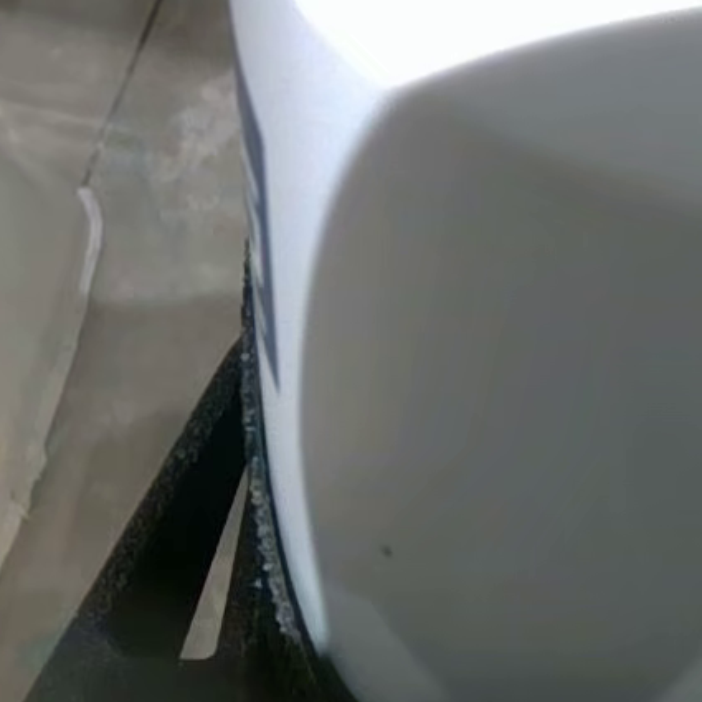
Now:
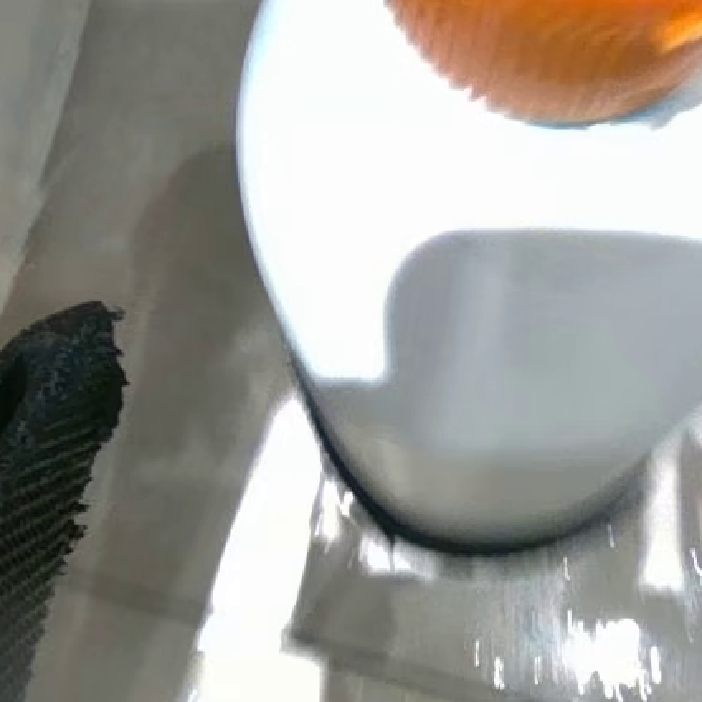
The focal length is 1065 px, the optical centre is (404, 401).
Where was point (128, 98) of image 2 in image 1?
[115, 377]
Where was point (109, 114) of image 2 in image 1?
[100, 390]
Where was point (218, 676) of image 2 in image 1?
out of view
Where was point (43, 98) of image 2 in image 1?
[48, 380]
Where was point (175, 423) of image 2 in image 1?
hidden
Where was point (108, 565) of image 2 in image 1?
out of view
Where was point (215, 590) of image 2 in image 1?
out of view
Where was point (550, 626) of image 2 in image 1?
out of view
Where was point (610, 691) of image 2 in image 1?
out of view
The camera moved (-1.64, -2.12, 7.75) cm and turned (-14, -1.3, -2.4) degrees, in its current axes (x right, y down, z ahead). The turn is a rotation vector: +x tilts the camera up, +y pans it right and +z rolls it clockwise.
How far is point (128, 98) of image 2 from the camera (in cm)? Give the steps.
In image 1: (115, 377)
Lens distortion: small
Corrected for the turn = (115, 377) rotated by (14, 1.3, 2.4) degrees = (137, 99)
Disparity in x = 137 - 128 = 9 px, too small to triangulate
Estimated depth ≈ 33.7 cm
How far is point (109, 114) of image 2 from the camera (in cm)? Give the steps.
In image 1: (100, 390)
Lens distortion: small
Corrected for the turn = (100, 390) rotated by (14, 1.3, 2.4) degrees = (122, 112)
Disparity in x = 122 - 109 = 13 px
Pixels from centre = 122 - 404 = -282 px
Depth = (focal length * move right - pixels from centre * move ahead) / disparity = (1065 * (-1.64) - (-282) * 7.75) / 13 = (-1746.6 - (-2185.5)) / 13 = 438.9 / 13 = 33.8 cm
